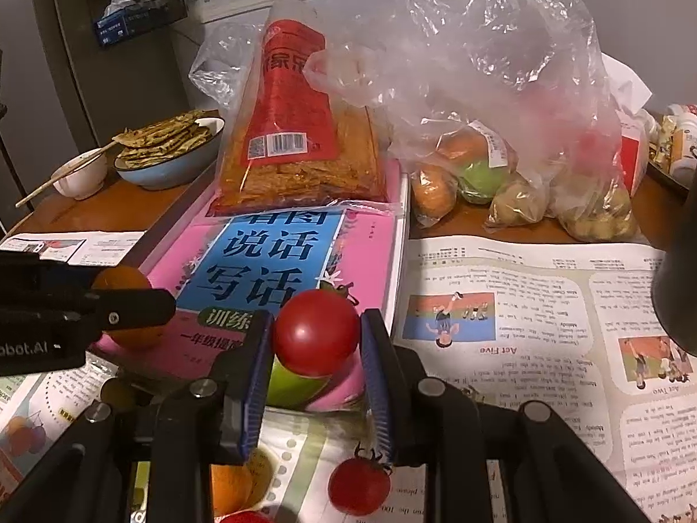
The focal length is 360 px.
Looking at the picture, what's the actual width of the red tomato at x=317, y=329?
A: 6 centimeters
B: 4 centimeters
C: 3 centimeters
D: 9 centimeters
C: 3 centimeters
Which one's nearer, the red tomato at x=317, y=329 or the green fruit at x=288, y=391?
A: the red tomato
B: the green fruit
A: the red tomato
